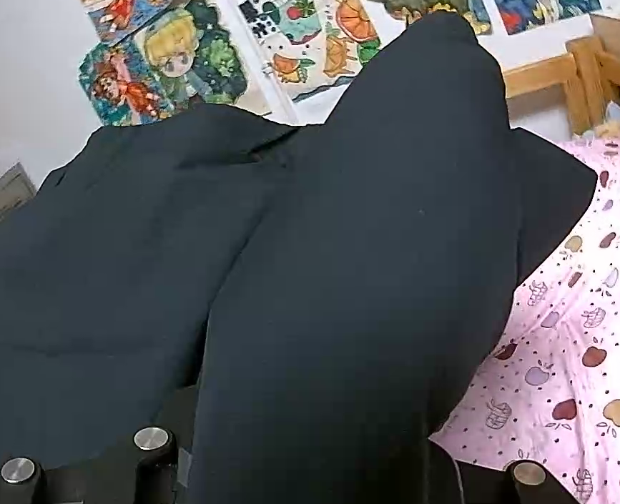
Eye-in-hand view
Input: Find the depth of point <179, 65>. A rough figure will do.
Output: about 1000 millimetres
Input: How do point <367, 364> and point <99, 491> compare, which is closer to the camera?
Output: point <99, 491>
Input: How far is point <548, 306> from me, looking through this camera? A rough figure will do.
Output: about 315 millimetres
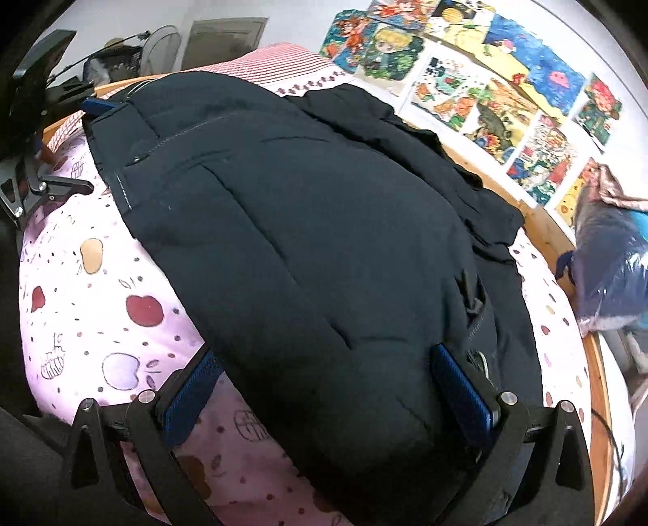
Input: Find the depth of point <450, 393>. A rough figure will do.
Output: about 85 millimetres
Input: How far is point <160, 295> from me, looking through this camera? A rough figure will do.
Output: about 101 millimetres
